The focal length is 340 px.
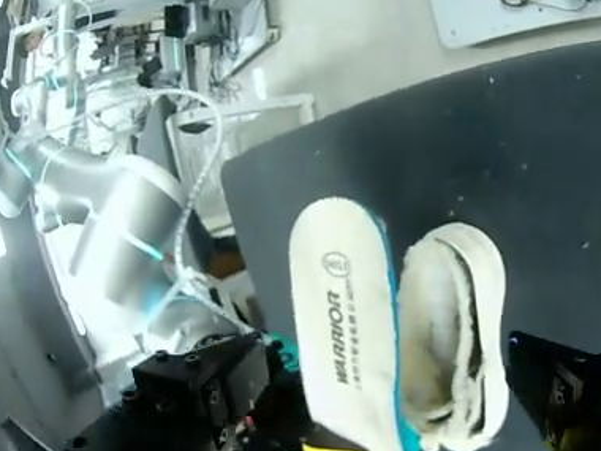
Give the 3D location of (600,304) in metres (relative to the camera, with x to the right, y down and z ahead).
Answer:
(0.214, 0.061, 0.166)

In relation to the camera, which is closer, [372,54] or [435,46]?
[435,46]

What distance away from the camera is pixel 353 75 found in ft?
4.142

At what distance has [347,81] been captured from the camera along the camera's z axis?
1304mm

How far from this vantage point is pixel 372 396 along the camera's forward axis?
14.6 cm

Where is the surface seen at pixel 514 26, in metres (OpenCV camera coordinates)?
(0.518, -0.536, 0.622)

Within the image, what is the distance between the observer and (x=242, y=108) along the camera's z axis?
135.4 centimetres

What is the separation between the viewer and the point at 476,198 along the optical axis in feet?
0.782

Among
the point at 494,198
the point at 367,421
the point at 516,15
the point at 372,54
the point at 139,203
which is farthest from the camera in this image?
the point at 372,54

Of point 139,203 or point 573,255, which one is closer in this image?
point 573,255

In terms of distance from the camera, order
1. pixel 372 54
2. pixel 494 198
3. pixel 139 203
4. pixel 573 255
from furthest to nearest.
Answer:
1. pixel 372 54
2. pixel 139 203
3. pixel 494 198
4. pixel 573 255

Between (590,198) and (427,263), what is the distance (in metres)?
0.133

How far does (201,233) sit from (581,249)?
48.34 inches

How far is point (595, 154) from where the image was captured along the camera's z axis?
148 mm

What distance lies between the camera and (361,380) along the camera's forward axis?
0.151m

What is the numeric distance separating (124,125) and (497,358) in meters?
5.277

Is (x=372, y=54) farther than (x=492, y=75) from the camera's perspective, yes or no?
Yes

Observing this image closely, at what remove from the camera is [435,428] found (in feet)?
0.821

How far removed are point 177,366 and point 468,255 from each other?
21.4cm

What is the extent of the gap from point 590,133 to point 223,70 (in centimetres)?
231.2

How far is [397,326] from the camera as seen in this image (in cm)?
12.9

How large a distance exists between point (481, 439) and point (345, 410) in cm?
21.2

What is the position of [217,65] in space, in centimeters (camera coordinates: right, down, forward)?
(-65.4, -111.3, 215.7)
